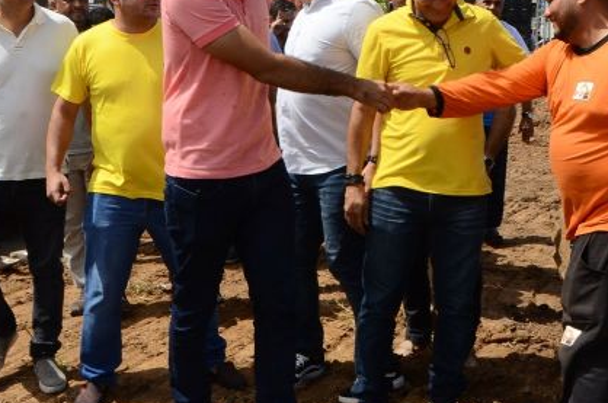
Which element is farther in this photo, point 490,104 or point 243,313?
point 243,313

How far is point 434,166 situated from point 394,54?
503 mm

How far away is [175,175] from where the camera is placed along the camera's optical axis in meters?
3.67

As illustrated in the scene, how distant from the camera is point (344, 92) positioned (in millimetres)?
3719

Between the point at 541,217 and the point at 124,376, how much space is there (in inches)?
182

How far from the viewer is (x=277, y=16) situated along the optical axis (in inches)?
312

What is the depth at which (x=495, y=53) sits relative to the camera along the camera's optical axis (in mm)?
4012

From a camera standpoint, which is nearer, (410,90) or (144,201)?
(410,90)

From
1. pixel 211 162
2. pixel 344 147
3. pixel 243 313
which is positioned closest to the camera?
pixel 211 162

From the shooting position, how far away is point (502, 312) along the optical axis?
5689 millimetres

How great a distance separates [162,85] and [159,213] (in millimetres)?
586

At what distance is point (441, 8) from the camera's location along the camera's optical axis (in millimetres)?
3862

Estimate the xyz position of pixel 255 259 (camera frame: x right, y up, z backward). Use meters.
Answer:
(-0.19, -0.22, -3.78)

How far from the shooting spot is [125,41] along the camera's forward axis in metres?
4.46

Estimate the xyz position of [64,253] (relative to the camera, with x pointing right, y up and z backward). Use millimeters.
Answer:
(-1558, -337, -6418)

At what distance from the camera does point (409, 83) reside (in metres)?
3.92

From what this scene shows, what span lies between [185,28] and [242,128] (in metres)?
0.43

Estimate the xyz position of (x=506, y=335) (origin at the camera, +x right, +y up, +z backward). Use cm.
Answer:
(109, -71, -525)

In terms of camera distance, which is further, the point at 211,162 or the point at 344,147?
the point at 344,147

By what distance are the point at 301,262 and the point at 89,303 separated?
0.98 meters

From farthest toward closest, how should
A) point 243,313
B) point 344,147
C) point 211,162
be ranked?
point 243,313 → point 344,147 → point 211,162

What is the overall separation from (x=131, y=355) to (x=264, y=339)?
5.04 feet

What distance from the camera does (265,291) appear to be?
379 cm
